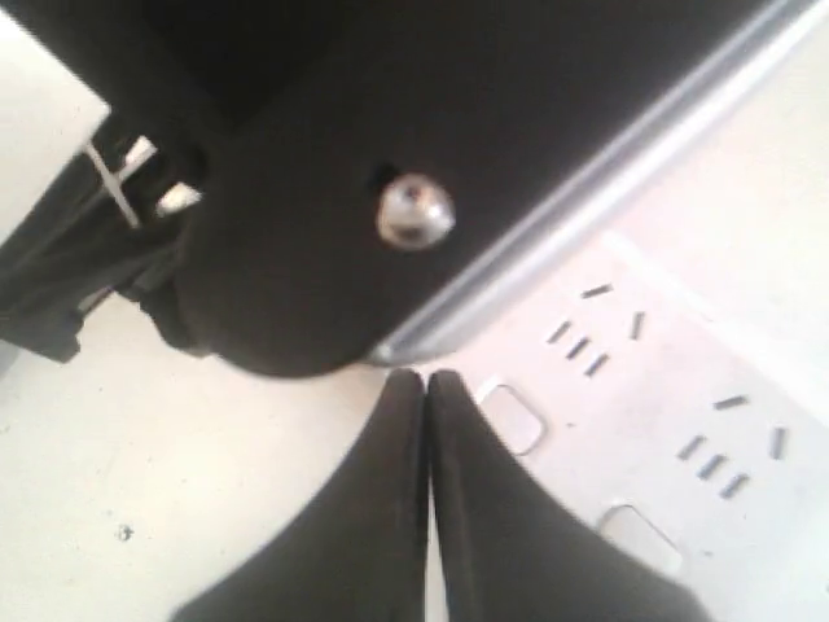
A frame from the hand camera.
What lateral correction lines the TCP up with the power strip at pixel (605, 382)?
5.7 cm to the right, approximately.
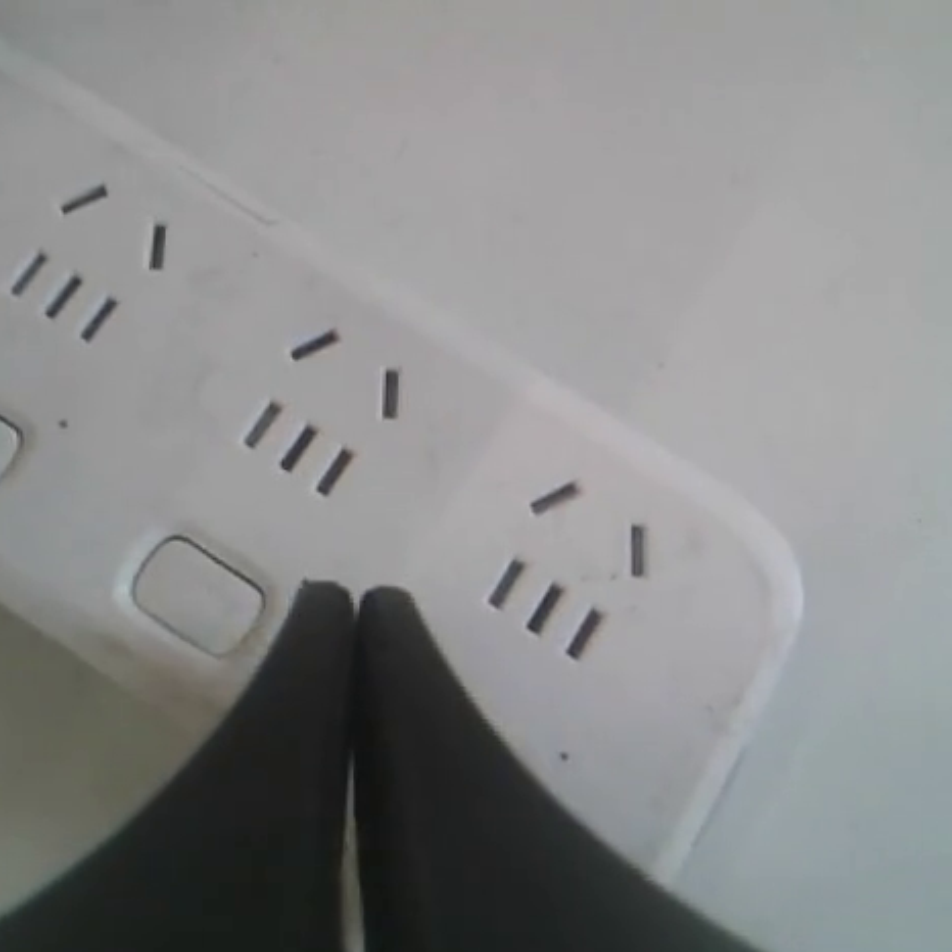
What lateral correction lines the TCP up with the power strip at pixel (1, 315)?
5.0 cm to the left, approximately.
